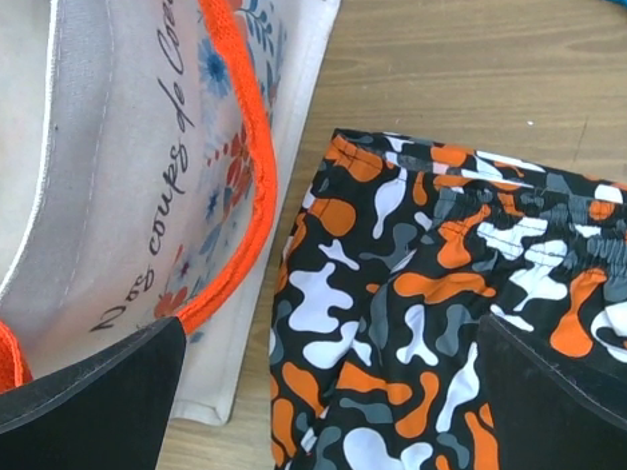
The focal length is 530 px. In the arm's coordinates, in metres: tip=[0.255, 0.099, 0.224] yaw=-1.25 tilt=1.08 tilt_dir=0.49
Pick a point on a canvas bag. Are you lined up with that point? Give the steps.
Canvas bag: pixel (159, 90)
Where the gripper would land if it went straight down: (427, 344)
Gap right in the picture ≈ -0.077 m
Gap up in the picture ≈ 0.097 m
Picture right, in the arm's axes = (cos(yaw), sin(yaw)) = (cos(-1.25), sin(-1.25)) = (0.315, -0.949)
Picture up, in the arm's axes = (-sin(yaw), cos(yaw)) = (0.949, 0.315)
Move = gap right × picture right + gap up × picture up = -0.077 × (0.315, -0.949) + 0.097 × (0.949, 0.315) = (0.068, 0.104) m
New position = tip + move = (0.255, 0.099) + (0.068, 0.104) = (0.323, 0.203) m
Length of the move = √(0.068² + 0.104²) = 0.124 m
Lined up (within 0.02 m)? 0.124 ≥ 0.02, so no
